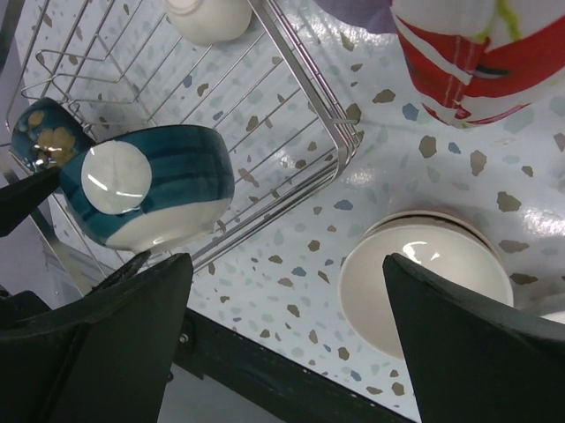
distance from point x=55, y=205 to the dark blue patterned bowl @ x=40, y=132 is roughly 30.3 cm
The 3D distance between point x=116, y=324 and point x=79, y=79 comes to 51.1 cm.
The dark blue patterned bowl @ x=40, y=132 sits 36.6 cm from the camera.
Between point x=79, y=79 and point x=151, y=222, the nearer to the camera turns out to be point x=151, y=222.
